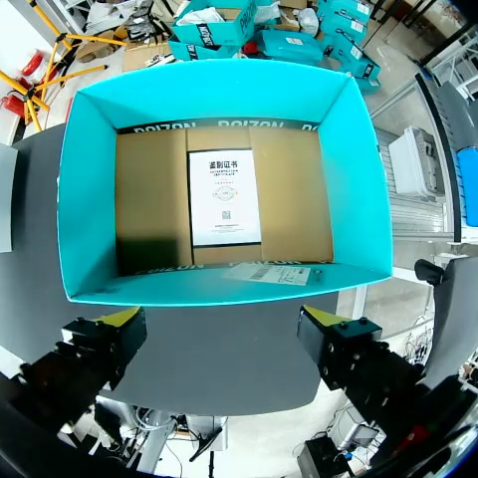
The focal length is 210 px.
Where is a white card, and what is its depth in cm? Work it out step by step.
Pixel: (224, 196)
Edge pixels: (221, 150), (227, 244)
Span in pixels = sqrt((227 - 221)^2 + (244 - 150)^2) = 94 px
Real span ≈ 16.5 cm
Distance from the camera = focal length * real span / span in pixels = 210 * 16.5 / 94 = 36.9 cm
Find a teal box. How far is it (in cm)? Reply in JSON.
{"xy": [328, 107], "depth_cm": 26.7}
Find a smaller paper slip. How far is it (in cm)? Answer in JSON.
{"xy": [257, 273], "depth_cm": 26.8}
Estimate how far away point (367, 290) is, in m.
1.137
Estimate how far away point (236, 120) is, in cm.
32.3
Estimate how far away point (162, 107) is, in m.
0.274
